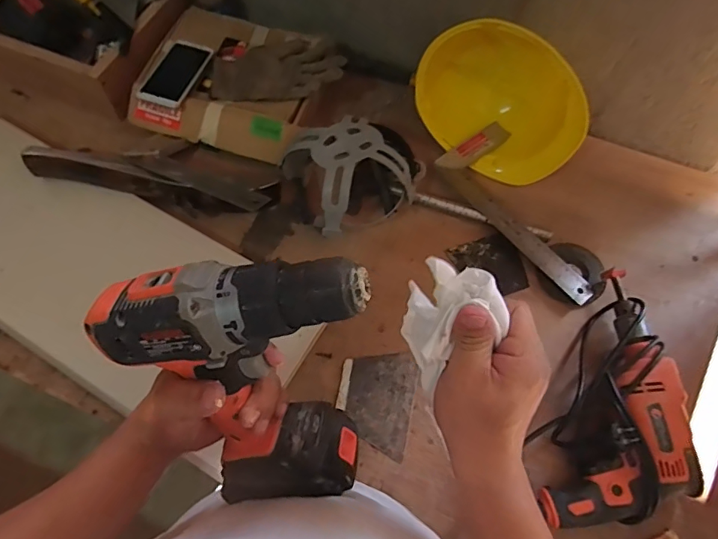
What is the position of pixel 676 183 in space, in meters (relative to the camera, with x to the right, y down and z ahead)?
(0.537, -0.146, 0.807)

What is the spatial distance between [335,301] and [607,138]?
78.7cm

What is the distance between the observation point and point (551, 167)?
0.73m

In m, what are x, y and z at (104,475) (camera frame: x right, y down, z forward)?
(-0.194, 0.157, 0.364)

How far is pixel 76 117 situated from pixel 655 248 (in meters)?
0.97

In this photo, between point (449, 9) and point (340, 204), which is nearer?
point (340, 204)

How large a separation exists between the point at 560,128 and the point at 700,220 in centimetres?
29.0

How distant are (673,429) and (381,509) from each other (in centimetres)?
39.8

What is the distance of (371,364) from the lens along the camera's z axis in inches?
25.27

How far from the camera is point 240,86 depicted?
30.03 inches

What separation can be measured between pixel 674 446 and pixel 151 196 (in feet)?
2.52

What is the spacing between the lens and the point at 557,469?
569 millimetres

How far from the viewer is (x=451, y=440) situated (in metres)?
0.32

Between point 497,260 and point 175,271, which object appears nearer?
point 175,271

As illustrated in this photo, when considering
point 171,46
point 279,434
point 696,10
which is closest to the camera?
point 279,434

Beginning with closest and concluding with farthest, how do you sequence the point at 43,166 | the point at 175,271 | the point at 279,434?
1. the point at 175,271
2. the point at 279,434
3. the point at 43,166

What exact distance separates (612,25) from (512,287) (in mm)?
404

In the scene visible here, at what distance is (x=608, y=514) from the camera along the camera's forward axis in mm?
538

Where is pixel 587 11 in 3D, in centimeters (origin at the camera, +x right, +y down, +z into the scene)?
(32.8, -37.1, 68.6)

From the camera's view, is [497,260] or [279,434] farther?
[497,260]

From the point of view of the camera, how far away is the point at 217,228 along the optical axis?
72.5 centimetres

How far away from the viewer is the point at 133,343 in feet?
0.99

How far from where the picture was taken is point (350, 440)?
408mm
